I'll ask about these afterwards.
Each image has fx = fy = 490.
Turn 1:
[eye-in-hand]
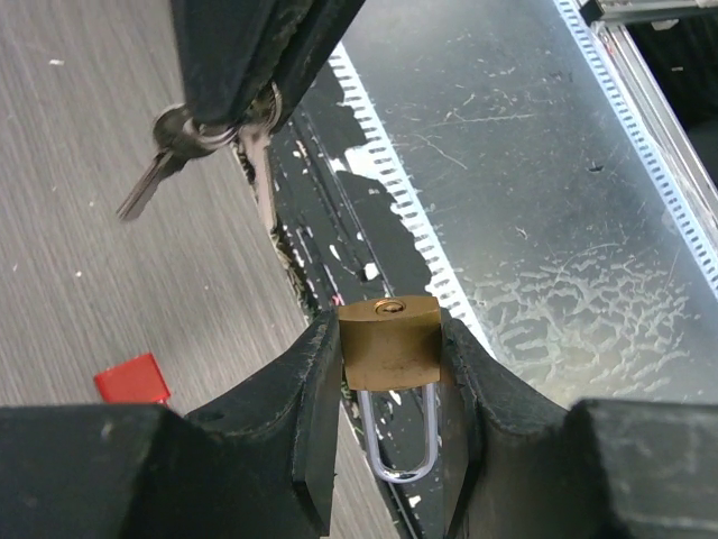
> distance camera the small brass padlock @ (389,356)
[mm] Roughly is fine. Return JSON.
{"result_mm": 138}
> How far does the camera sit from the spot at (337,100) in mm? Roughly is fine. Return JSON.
{"result_mm": 433}
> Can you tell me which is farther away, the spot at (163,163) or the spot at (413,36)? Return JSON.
{"result": "spot at (413,36)"}
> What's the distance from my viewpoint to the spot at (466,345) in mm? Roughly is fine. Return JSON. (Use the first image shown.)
{"result_mm": 113}
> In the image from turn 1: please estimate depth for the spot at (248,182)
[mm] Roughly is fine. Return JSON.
{"result_mm": 381}
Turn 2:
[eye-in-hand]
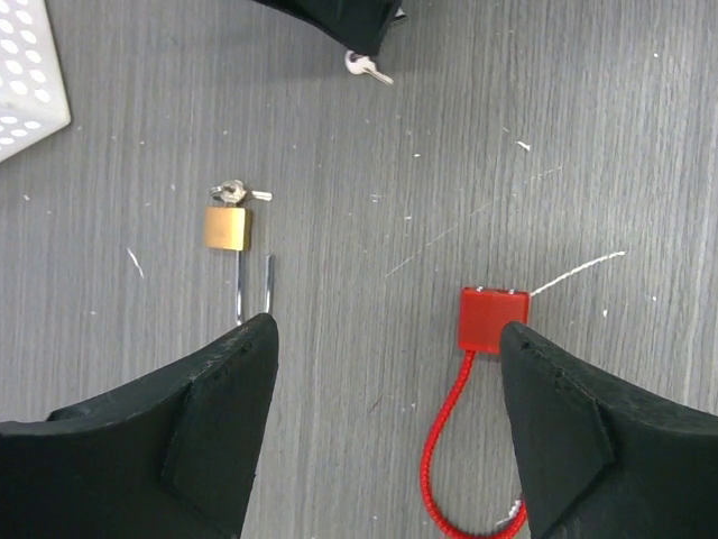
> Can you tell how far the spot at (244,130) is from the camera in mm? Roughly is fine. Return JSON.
{"result_mm": 313}
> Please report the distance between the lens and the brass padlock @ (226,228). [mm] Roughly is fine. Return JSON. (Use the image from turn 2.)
{"result_mm": 304}
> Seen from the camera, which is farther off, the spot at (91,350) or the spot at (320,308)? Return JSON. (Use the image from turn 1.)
{"result": "spot at (320,308)"}
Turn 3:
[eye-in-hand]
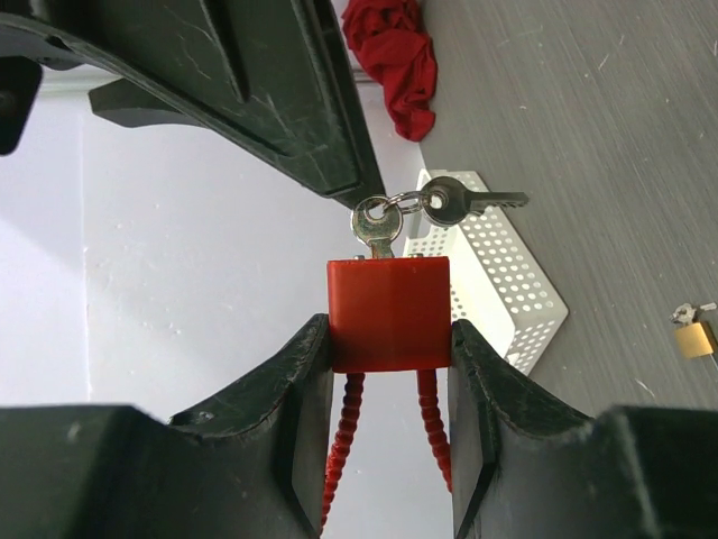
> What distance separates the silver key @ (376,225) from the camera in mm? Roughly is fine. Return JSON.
{"result_mm": 134}
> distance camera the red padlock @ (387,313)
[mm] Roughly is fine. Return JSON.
{"result_mm": 128}
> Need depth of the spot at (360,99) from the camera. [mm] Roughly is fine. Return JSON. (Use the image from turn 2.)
{"result_mm": 280}
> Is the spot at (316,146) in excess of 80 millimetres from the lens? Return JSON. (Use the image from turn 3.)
{"result": true}
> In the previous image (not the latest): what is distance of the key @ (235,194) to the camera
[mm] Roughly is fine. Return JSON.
{"result_mm": 308}
